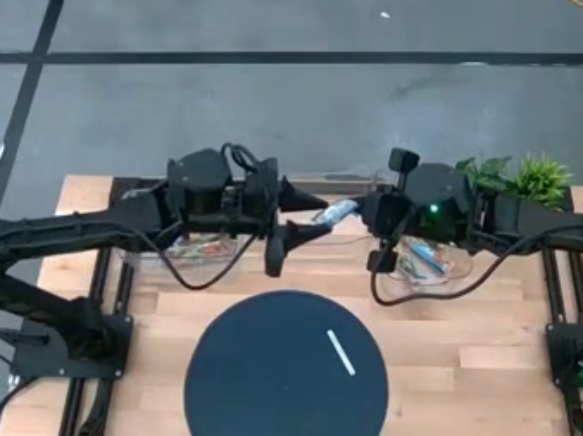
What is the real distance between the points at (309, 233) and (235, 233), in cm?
10.5
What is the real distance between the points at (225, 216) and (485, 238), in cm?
34.8
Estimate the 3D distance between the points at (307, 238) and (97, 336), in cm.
41.4
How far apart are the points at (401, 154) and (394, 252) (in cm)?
14.2
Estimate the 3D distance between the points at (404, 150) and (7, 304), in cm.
59.7
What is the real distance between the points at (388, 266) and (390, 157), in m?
0.16
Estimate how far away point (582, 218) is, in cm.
68.5
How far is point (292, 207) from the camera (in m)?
0.83
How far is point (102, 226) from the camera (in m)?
0.71
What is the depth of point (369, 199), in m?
0.74
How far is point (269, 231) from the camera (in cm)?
77.6
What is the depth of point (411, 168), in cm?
78.6
